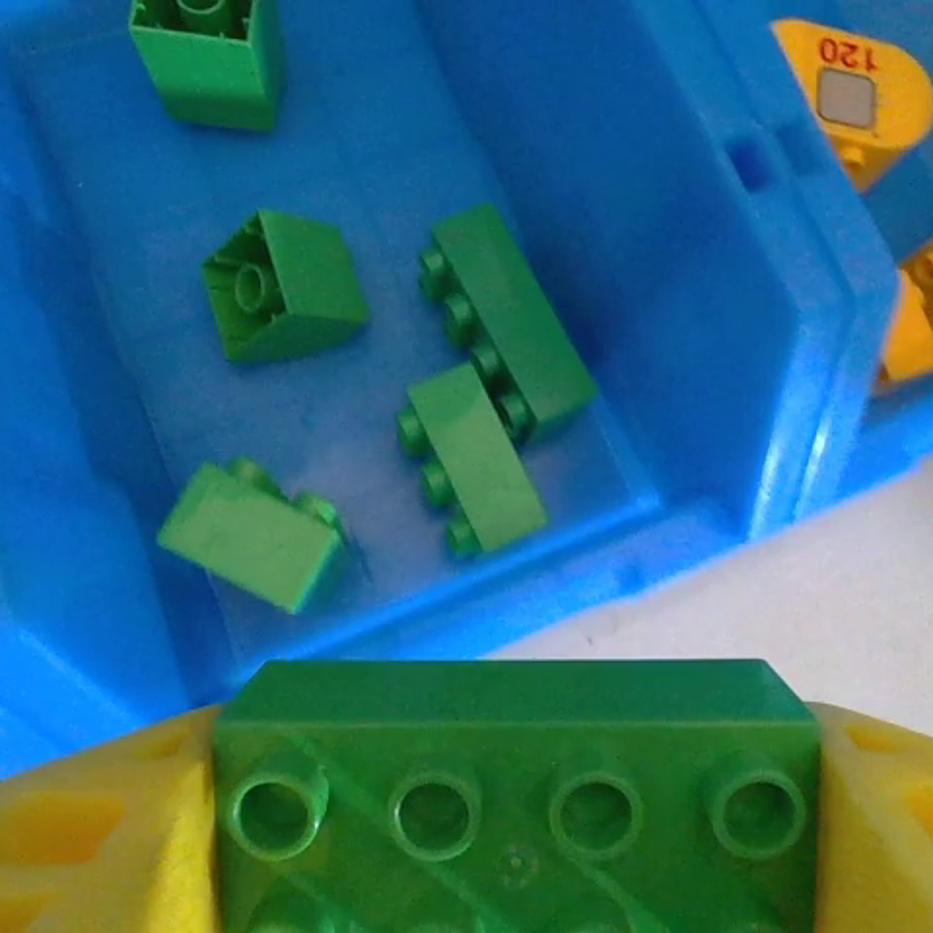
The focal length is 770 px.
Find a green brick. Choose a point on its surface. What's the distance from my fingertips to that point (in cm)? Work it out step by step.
Where the fingertips would meet: at (519, 749), depth ≈ 9.4 cm
Green brick: at (473, 795), depth ≈ 7.4 cm
Forward = object depth - fingertip depth = 7.4 - 9.4 = -2.0 cm
Right of the fingertips ≈ -0.5 cm
Down from the fingertips ≈ -0.3 cm
Distance = √(forward² + right² + down²) = √((-2.0)² + (-0.5)² + (-0.3)²) = 2.1 cm
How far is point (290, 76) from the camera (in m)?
0.246
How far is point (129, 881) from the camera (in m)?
0.065
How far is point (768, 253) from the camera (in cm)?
13.4
